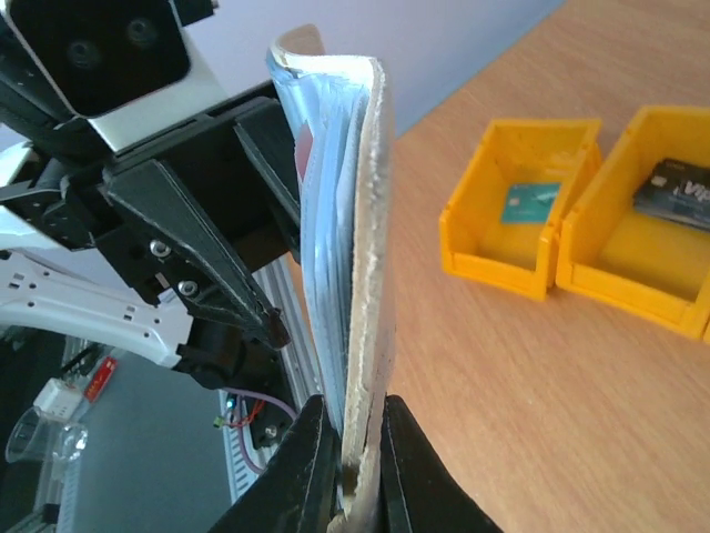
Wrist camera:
Looking at this photo, would you say the surface at column 413, row 254 is nearer to the camera than the surface at column 614, row 343?
Nope.
In this picture, how far from the camera is the surface at column 118, row 492?
Depth: 0.671 meters.
Now find how far the surface at column 413, row 254 is from the surface at column 595, row 402.
Just about 0.271 meters.
